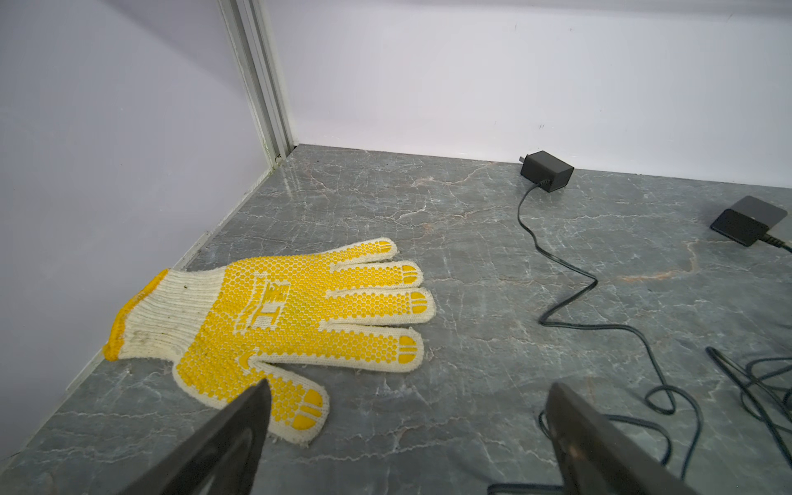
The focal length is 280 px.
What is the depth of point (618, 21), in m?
0.32
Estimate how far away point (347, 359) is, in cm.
19.6
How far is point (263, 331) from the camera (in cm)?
20.9
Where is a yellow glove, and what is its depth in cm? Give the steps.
Pixel: (257, 312)
Edges: (258, 257), (285, 439)
Apparent size = √((285 - 258)² + (439 - 257)²) = 184 px
True size ≈ 13.6 cm
Depth = focal length × true size / apparent size = 280 × 13.6 / 184 = 20.7 cm
